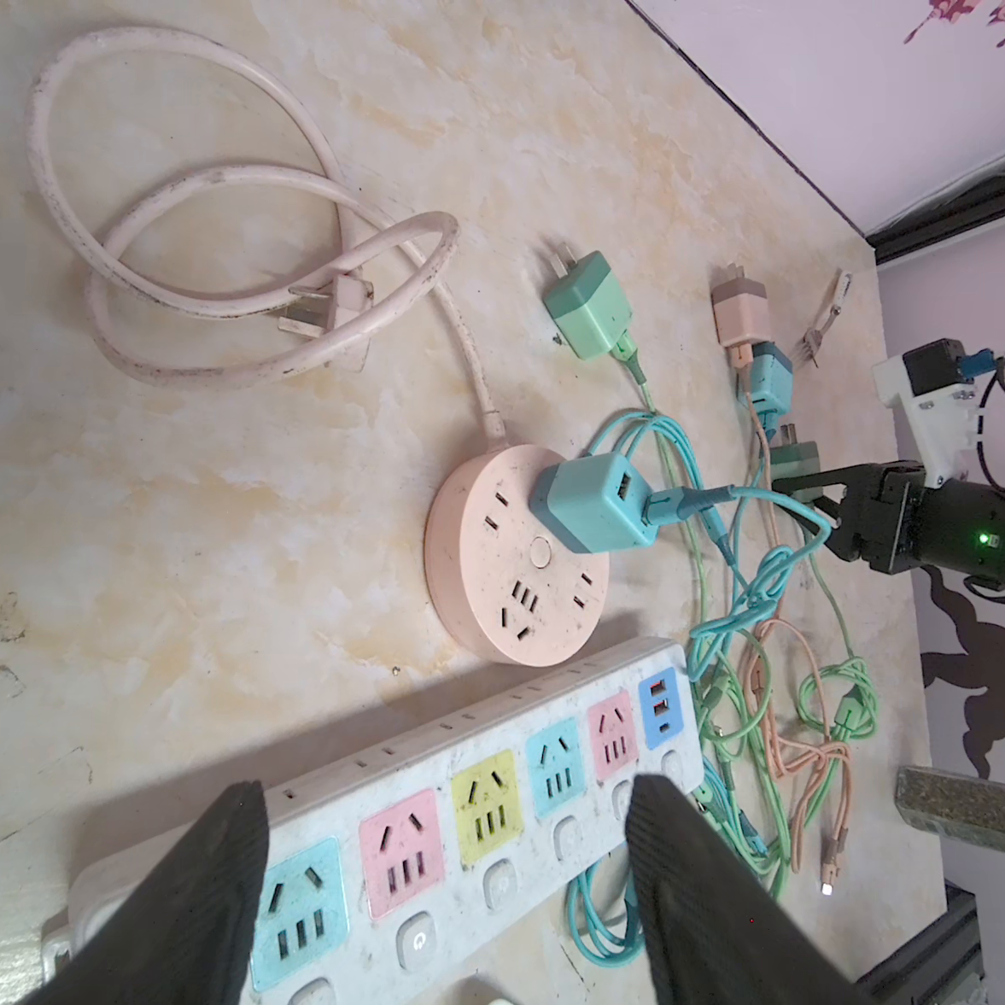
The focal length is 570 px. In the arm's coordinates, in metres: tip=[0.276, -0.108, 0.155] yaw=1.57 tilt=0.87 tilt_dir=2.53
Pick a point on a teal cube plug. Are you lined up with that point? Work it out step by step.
Teal cube plug: pixel (591, 311)
Spot straight below the gripper: (216, 709)
Offset right in the image ≈ 0.188 m
Offset up in the image ≈ 0.192 m
Image right, in the arm's axes = (cos(yaw), sin(yaw)) = (cos(1.57), sin(1.57)) = (0.001, 1.000)
Image up, in the arm's axes = (-sin(yaw), cos(yaw)) = (-1.000, 0.001)
Move = offset right * image right + offset up * image up = 0.188 * (0.001, 1.000) + 0.192 * (-1.000, 0.001) = (-0.192, 0.188) m
Target = tip + move = (0.276, -0.108) + (-0.192, 0.188) = (0.084, 0.080) m
Distance to move = sqrt((-0.192)^2 + 0.188^2) = 0.269 m
Lined up (within 0.02 m)? 0.269 >= 0.02, so no
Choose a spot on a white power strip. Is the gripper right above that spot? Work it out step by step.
White power strip: pixel (426, 838)
Spot straight below the gripper: (216, 709)
Offset right in the image ≈ 0.074 m
Offset up in the image ≈ -0.048 m
Image right, in the arm's axes = (cos(yaw), sin(yaw)) = (cos(1.57), sin(1.57)) = (0.001, 1.000)
Image up, in the arm's axes = (-sin(yaw), cos(yaw)) = (-1.000, 0.001)
Move = offset right * image right + offset up * image up = 0.074 * (0.001, 1.000) + (-0.048) * (-1.000, 0.001) = (0.048, 0.074) m
Target = tip + move = (0.276, -0.108) + (0.048, 0.074) = (0.324, -0.034) m
Distance to move = sqrt(0.048^2 + 0.074^2) = 0.088 m
Lined up (within 0.02 m)? 0.088 >= 0.02, so no
